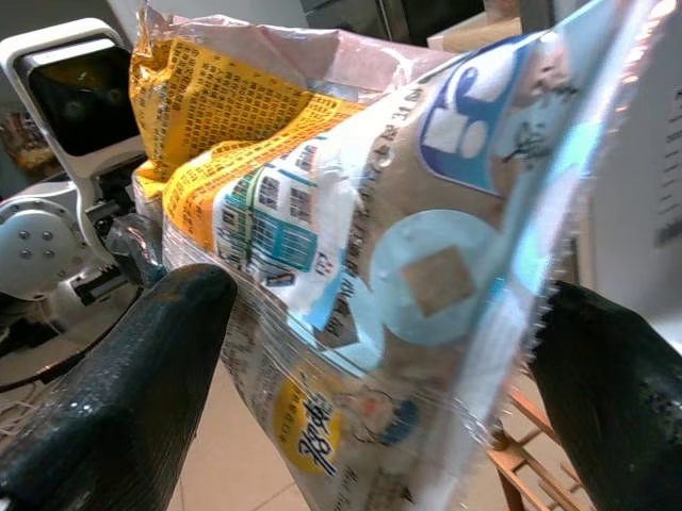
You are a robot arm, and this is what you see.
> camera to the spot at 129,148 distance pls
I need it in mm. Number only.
185
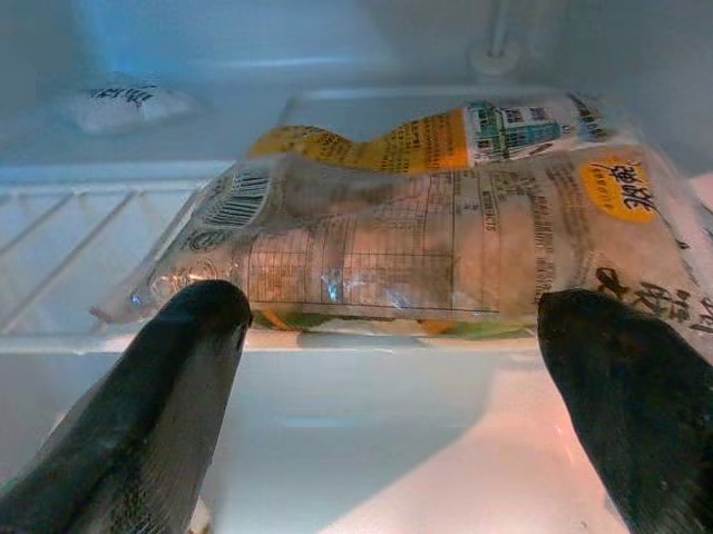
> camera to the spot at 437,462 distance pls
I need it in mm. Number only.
259
